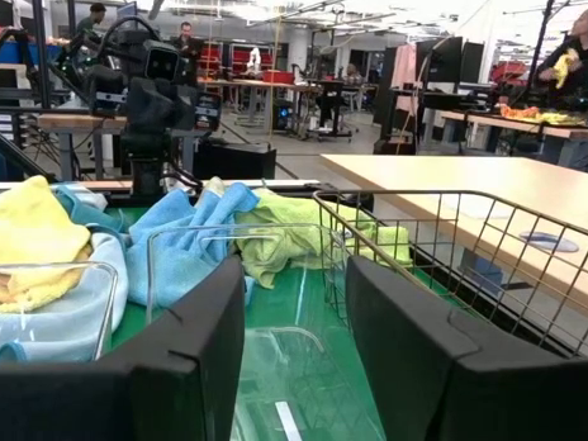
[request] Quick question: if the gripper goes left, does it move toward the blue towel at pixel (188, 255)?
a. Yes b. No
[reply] a. Yes
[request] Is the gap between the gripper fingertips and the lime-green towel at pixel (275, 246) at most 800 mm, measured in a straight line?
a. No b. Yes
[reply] b. Yes
